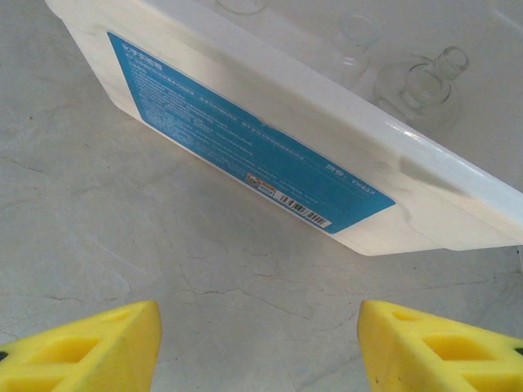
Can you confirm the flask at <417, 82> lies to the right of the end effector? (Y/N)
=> Y
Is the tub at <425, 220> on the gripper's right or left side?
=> For the tub at <425, 220>, it's right.
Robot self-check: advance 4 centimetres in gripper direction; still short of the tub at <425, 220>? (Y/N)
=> Y
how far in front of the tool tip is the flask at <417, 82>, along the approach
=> Roughly 21.8 centimetres ahead of the tips.
